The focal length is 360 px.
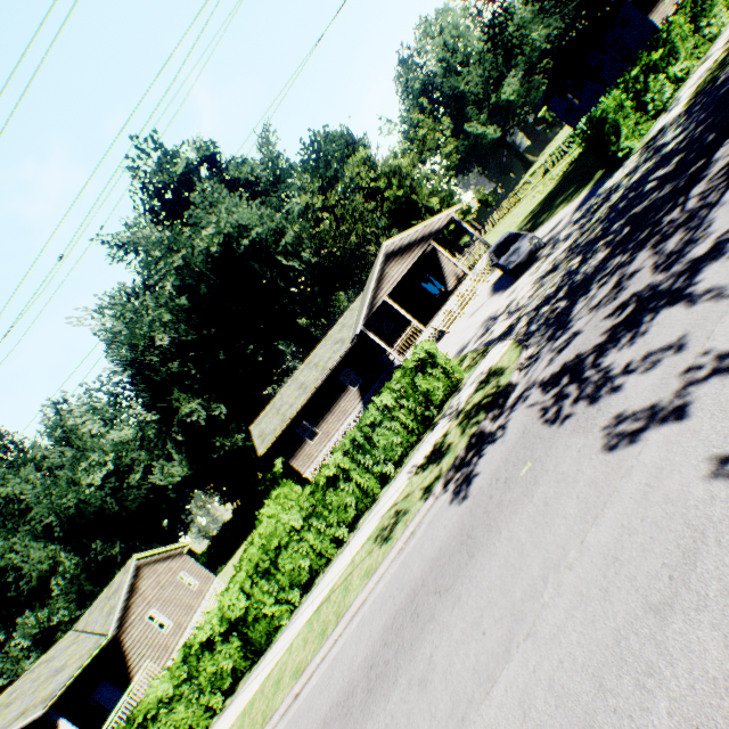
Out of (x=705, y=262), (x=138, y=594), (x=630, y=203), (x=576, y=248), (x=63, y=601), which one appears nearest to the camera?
(x=705, y=262)

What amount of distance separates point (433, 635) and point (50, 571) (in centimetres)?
6374

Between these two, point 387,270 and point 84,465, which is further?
point 84,465

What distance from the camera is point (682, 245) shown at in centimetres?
716

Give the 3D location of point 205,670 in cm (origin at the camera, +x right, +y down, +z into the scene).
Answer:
(-488, 939, 1119)

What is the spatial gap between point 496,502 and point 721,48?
20.1 metres

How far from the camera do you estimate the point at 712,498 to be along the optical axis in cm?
365

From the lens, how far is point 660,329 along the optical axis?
19.8 ft

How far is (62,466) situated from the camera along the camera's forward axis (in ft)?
201

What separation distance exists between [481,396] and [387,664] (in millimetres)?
6677

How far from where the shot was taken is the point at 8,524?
4650 cm

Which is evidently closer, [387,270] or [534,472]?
[534,472]

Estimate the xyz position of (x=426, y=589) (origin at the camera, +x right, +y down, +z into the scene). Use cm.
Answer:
(113, 409, 662)

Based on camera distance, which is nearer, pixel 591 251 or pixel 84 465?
pixel 591 251

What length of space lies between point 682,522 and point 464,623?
3216mm

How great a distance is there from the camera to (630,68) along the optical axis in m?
15.3

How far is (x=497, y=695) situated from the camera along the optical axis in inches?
163

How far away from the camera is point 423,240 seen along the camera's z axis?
24.2m

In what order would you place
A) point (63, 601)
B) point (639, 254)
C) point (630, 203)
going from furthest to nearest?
point (63, 601), point (630, 203), point (639, 254)

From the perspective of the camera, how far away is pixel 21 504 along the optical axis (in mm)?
49500

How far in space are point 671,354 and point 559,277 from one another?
23.6 ft

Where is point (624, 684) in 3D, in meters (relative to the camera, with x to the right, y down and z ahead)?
(2.30, 2.82, 3.22)

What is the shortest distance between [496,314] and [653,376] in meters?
10.7
